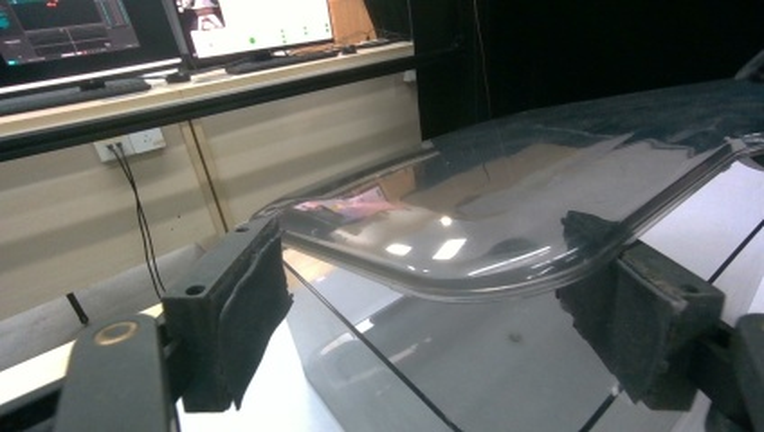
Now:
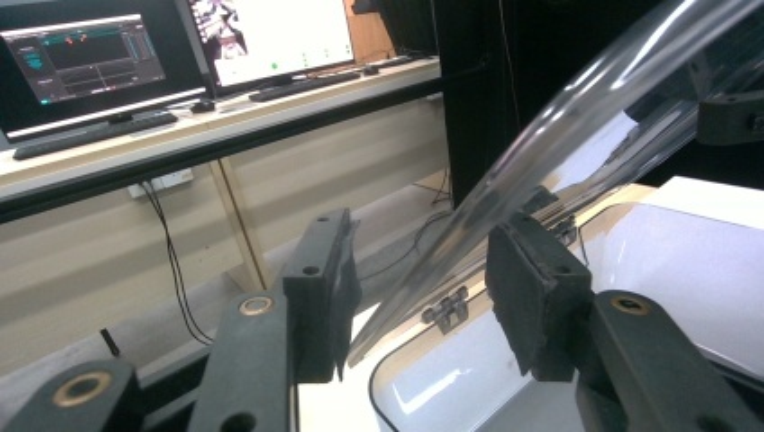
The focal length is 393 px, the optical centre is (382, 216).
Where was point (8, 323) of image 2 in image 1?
out of view
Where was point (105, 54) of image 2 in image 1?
[76, 18]
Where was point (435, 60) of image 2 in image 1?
[411, 41]
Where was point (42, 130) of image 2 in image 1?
[6, 92]
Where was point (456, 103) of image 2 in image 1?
[429, 83]
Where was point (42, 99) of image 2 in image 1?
[9, 60]
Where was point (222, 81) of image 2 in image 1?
[199, 53]
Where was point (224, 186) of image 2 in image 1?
[197, 155]
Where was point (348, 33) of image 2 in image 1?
[328, 11]
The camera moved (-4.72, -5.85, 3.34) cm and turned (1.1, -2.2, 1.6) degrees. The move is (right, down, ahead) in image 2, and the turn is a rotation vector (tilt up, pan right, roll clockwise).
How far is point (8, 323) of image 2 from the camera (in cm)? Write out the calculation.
In image 1: out of view, so can't triangulate
Estimated depth ~ 101.0 cm
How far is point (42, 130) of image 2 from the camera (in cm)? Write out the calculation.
In image 1: (6, 92)
Lens distortion: small
Corrected for the turn = (6, 92) rotated by (-1.1, 2.2, -1.6) degrees = (33, 114)
Disparity in y = 114 - 130 = -16 px
Pixels from centre = 114 - 216 = -102 px
Depth = (focal length * move down - pixels from centre * move ahead) / disparity = (393 * (-5.85) - (-102) * 3.34) / (-16) = (-2299.05 - (-340.68)) / (-16) = -1958.37 / (-16) = 122.4 cm
